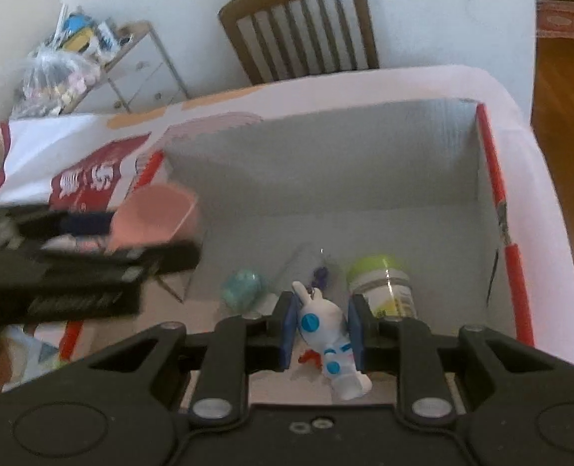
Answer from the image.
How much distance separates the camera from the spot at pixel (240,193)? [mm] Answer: That's 350 millimeters.
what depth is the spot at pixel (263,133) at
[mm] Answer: Its depth is about 292 millimeters.
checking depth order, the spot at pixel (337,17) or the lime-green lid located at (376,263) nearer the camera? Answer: The lime-green lid located at (376,263) sits closer.
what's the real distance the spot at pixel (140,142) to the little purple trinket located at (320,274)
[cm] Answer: Approximately 43.0 centimeters.
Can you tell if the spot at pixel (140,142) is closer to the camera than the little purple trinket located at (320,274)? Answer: nope
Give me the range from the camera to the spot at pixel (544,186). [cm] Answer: Around 27.7 centimeters.
